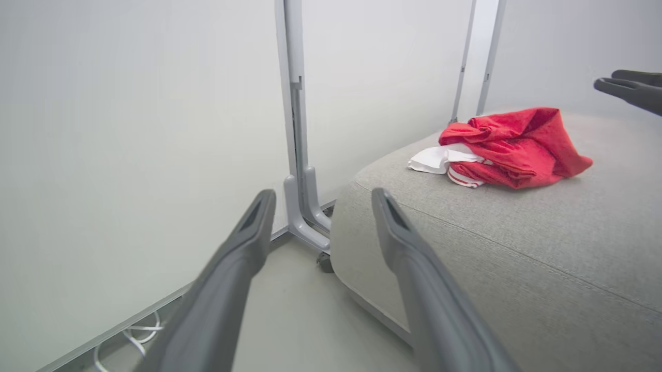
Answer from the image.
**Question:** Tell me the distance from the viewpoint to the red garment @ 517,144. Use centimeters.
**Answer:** ~36.5 cm

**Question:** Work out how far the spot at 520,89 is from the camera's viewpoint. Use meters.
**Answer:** ~1.083 m

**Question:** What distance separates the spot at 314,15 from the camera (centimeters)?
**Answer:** ~61.5 cm

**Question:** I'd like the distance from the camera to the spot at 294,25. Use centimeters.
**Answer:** ~58.8 cm

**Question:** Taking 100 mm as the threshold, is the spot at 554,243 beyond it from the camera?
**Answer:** yes

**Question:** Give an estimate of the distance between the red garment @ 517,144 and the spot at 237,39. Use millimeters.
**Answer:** ~538 mm

